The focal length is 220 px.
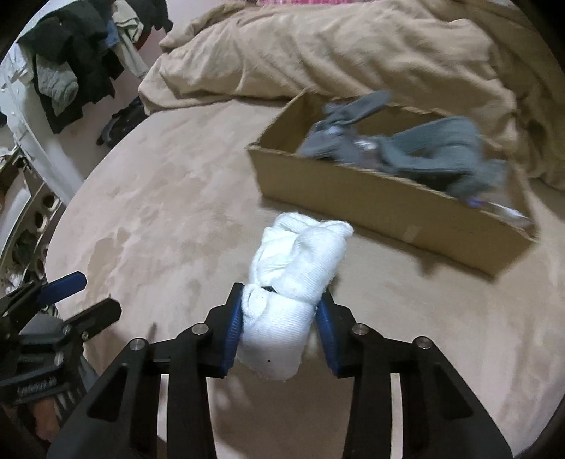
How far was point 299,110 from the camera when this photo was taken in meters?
0.210

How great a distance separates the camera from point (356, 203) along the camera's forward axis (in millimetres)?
152

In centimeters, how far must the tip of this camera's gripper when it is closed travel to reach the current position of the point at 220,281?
6.6

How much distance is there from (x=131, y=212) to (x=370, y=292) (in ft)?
0.945

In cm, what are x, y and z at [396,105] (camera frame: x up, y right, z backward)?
(12.9, 12.0, -17.3)

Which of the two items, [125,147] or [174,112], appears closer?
[125,147]

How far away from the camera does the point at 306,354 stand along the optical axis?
13.1cm

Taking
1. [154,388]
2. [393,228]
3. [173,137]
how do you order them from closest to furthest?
[154,388], [393,228], [173,137]

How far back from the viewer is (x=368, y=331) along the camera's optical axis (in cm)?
7.4

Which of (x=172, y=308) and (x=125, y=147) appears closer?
(x=172, y=308)

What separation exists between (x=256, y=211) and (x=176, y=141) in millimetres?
237

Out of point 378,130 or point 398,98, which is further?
point 398,98

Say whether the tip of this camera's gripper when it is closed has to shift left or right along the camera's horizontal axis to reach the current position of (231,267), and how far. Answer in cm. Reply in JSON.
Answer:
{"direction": "left", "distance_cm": 4.1}

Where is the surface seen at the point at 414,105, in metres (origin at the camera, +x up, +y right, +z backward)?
(0.173, 0.186, -0.219)

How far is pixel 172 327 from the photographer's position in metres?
0.156

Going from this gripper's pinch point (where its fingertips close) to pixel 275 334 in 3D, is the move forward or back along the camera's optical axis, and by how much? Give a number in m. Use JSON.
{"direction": "back", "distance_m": 0.042}

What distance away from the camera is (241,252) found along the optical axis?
0.603ft

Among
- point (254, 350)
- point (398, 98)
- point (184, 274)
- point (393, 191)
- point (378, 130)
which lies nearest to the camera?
point (254, 350)

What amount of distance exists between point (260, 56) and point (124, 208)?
1.058 ft

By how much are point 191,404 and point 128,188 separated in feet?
1.090

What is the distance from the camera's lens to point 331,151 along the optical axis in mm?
137

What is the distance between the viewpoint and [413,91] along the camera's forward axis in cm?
20.5

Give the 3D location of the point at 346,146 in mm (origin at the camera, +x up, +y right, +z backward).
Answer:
(66, 52, -153)

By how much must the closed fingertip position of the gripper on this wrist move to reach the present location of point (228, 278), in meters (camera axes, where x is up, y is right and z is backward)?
(-0.002, -0.042, -0.043)

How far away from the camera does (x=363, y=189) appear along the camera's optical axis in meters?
0.136

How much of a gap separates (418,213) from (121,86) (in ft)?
5.914
